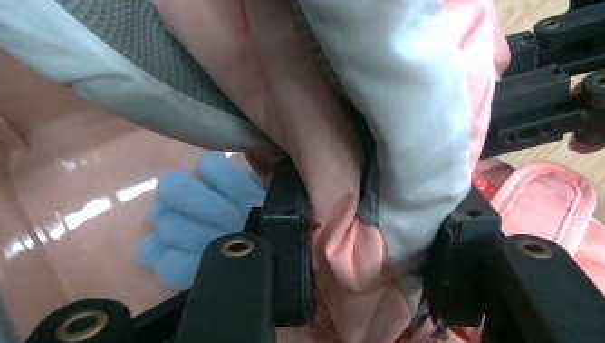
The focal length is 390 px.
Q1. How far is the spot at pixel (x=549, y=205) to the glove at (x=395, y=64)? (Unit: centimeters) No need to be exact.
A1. around 6 cm

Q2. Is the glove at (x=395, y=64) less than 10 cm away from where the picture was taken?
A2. yes

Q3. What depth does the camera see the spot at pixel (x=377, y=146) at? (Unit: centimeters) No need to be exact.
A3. around 7 cm

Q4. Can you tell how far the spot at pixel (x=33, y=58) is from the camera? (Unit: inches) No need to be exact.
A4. around 3 in

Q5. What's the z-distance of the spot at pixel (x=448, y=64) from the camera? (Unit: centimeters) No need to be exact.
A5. around 6 cm

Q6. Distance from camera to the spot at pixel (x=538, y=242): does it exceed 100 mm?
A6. no

